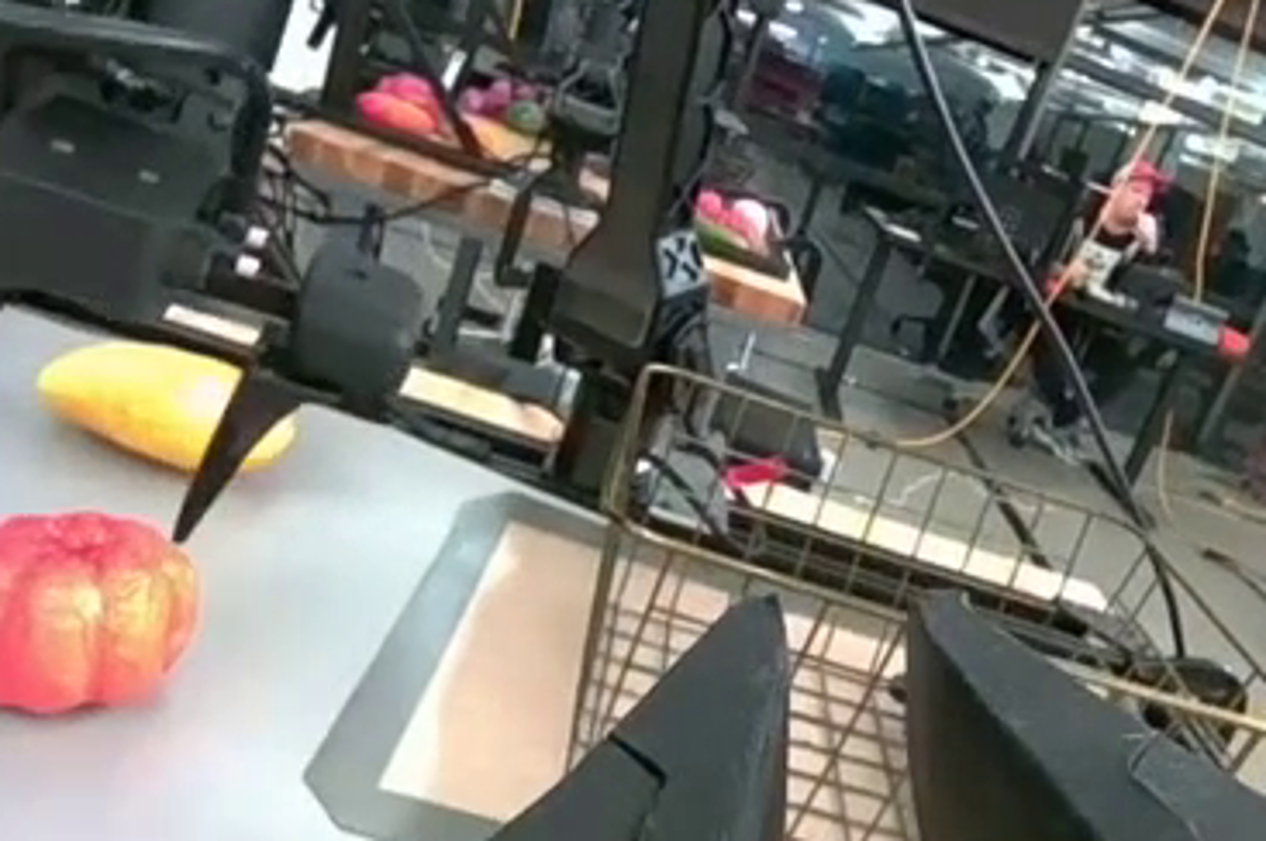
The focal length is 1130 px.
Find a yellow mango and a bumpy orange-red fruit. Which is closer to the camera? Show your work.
Yellow mango: pixel (143, 391), depth ≈ 53.7 cm
Bumpy orange-red fruit: pixel (60, 604), depth ≈ 35.5 cm
Compare the depths: 35.5 < 53.7
Closer to the camera: bumpy orange-red fruit
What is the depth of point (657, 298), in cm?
60.6
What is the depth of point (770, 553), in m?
0.675
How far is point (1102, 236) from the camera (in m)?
4.209
